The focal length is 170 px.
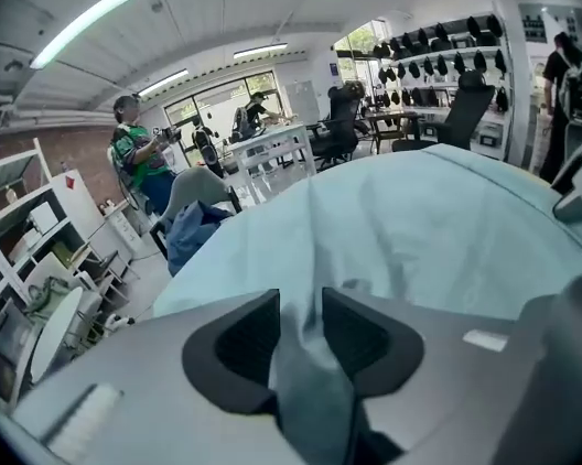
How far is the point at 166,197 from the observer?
136.7 cm

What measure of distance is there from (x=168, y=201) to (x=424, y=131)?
144.90 inches

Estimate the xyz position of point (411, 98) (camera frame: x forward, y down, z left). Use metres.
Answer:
(1.649, -1.995, -1.819)

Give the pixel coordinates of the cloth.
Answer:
(429, 229)

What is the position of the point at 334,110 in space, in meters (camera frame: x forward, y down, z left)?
(1.773, -1.584, -0.553)

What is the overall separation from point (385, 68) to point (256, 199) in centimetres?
297.0

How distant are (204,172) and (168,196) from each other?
2.514ft

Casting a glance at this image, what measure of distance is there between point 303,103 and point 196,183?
201.93 inches

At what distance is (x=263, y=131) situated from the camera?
1524mm

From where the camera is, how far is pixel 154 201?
52.79 inches

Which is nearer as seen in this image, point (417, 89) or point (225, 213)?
point (225, 213)

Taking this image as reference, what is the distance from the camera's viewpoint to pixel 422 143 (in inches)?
41.97

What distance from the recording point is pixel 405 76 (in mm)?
1499

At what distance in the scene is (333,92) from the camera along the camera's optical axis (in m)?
1.649

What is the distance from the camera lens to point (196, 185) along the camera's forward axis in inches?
37.31

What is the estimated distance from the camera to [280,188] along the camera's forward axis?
2.350 metres

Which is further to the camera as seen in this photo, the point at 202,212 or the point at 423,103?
the point at 423,103
